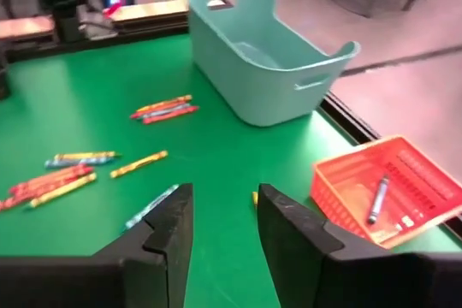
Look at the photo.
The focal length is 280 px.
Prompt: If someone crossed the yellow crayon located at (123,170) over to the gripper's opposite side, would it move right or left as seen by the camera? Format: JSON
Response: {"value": "right"}

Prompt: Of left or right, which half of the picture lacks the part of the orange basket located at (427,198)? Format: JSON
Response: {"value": "left"}

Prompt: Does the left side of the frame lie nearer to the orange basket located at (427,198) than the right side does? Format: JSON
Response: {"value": "no"}

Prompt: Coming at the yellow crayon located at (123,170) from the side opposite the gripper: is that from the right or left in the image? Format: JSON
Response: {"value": "left"}

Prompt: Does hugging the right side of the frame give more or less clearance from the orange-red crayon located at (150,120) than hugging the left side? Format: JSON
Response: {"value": "more"}

